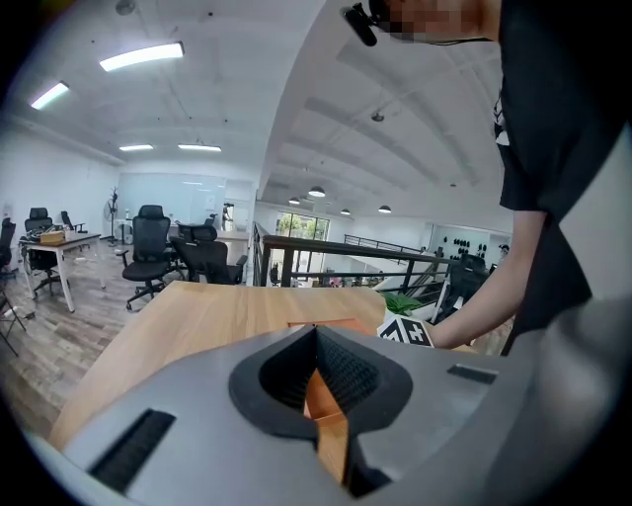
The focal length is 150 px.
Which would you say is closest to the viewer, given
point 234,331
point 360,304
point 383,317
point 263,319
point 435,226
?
point 234,331

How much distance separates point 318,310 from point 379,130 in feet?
14.252

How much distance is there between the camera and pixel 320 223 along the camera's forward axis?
717.5cm

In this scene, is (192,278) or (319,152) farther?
(319,152)

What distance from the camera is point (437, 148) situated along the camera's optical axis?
2833mm

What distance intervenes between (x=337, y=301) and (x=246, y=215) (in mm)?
5422

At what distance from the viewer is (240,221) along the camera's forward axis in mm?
5107

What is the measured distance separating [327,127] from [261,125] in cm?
172.4

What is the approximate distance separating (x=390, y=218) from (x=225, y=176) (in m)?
7.144

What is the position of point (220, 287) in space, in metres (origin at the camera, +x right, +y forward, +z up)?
(-0.484, 0.669, -0.172)

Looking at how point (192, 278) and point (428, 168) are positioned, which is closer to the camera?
point (192, 278)

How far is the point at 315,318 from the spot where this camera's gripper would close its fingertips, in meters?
0.526

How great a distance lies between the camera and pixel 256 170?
4.593 m

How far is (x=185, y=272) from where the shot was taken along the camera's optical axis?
7.509 ft

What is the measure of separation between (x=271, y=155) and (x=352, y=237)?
583.1 cm

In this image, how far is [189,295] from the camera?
519mm

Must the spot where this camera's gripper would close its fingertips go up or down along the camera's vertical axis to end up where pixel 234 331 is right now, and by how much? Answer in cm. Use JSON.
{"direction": "down", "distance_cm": 20.2}

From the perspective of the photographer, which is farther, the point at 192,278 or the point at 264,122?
the point at 264,122

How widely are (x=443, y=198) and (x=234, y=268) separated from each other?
23.961 feet

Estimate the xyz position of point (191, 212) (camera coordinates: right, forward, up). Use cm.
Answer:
(-409.9, 394.3, 131.3)

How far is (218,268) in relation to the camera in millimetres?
1227

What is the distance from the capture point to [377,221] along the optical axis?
691.9 cm

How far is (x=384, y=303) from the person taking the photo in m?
0.826

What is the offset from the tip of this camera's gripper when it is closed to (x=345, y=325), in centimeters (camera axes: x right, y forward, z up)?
(8.3, 33.6, -17.9)

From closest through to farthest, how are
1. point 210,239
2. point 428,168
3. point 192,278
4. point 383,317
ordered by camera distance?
point 383,317
point 210,239
point 192,278
point 428,168

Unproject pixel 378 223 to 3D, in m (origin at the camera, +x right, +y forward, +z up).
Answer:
(3.022, 6.890, 1.429)

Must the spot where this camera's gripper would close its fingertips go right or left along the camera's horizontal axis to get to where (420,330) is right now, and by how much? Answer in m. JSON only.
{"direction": "right", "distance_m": 0.172}
